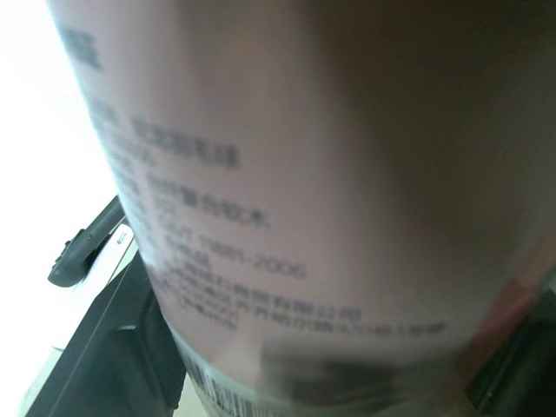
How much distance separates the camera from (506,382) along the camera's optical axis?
2.41 inches

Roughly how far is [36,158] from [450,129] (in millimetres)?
576

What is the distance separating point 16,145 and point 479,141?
58.3cm

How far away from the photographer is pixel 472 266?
0.050m

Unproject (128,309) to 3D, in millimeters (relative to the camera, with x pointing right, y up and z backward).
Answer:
(-27, -18, -60)

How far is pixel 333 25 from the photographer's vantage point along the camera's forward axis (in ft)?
0.111

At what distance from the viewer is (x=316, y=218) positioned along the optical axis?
44 mm

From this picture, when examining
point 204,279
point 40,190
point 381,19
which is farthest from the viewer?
point 40,190

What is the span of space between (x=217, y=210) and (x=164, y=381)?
4.0cm

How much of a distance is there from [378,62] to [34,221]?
1.929 ft

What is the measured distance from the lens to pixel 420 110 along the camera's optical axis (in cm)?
3.8

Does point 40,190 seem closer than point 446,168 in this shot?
No

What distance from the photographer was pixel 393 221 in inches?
1.76

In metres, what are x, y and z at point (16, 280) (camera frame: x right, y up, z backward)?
(-0.387, -0.105, -0.495)

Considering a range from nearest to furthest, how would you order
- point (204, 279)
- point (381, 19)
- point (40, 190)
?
1. point (381, 19)
2. point (204, 279)
3. point (40, 190)

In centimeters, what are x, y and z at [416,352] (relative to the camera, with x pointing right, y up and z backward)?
(2.4, -2.5, -5.8)

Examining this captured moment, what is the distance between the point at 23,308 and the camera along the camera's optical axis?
50.5cm

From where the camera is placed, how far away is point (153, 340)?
0.202ft

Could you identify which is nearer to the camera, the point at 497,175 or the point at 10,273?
the point at 497,175

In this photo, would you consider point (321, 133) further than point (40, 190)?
No

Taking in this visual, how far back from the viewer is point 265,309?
0.054 meters

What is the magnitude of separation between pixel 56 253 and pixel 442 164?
596mm

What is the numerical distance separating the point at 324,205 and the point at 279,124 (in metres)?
0.012
